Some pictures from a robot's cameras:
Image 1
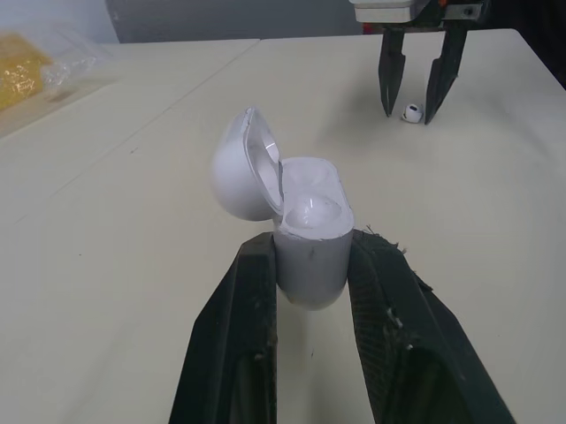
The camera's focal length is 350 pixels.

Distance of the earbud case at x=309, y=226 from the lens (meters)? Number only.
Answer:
0.084
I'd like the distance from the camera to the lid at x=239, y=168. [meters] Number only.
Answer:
0.081
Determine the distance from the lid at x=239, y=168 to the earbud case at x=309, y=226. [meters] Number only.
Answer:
0.022
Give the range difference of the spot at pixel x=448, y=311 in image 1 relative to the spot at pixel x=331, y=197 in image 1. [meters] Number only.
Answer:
-0.025
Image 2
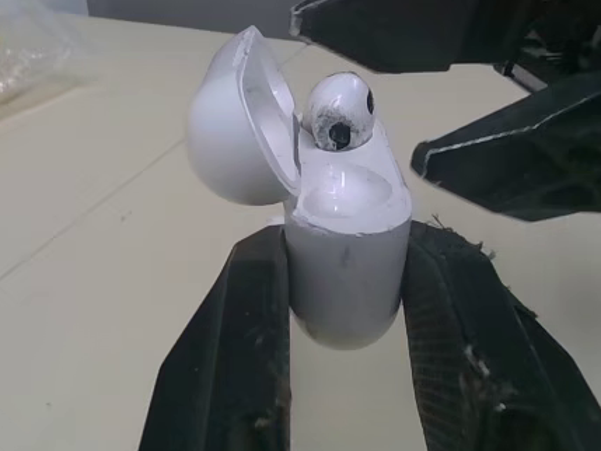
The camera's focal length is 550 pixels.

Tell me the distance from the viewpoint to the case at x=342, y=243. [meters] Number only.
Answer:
0.079
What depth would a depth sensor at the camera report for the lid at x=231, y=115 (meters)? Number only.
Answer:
0.081
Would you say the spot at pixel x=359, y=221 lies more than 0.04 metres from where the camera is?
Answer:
yep
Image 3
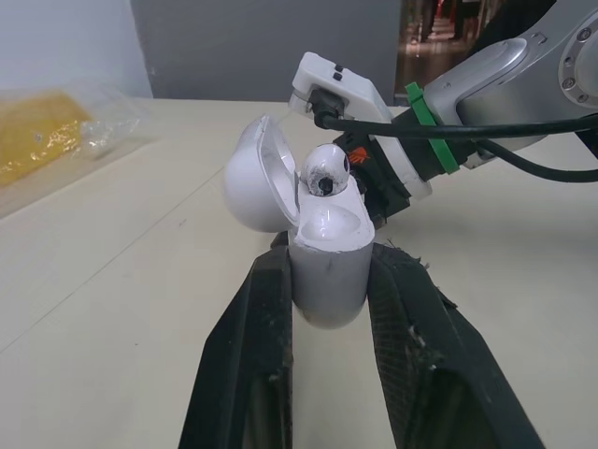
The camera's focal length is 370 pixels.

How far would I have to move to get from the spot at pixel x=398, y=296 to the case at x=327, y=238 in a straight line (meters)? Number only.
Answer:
0.021
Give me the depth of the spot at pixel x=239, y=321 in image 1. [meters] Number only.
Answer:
0.064
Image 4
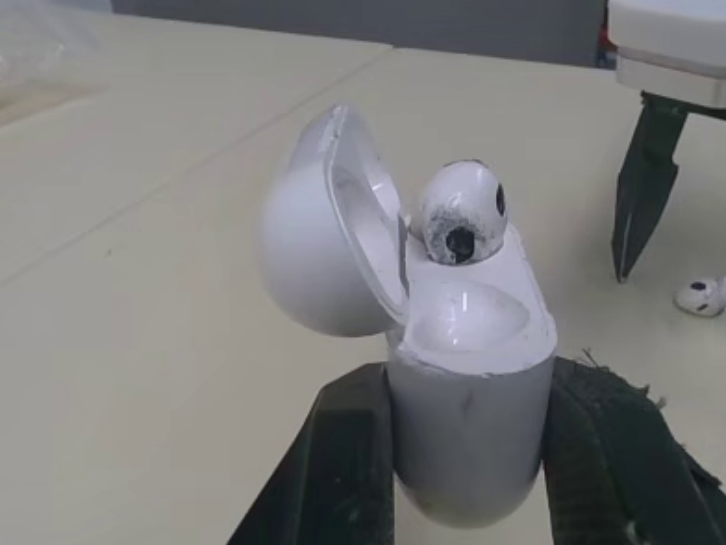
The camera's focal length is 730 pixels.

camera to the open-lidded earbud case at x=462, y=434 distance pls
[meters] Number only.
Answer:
0.082
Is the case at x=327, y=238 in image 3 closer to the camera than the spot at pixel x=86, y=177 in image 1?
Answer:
yep
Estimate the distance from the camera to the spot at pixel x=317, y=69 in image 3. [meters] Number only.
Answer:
0.193
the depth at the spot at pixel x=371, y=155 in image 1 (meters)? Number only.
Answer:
0.269
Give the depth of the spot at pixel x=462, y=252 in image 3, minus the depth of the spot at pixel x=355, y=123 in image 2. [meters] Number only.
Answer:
0.165
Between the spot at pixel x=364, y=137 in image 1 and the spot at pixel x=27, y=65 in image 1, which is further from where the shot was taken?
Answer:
spot at pixel x=27, y=65 in image 1
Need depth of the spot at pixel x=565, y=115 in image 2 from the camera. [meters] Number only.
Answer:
0.092
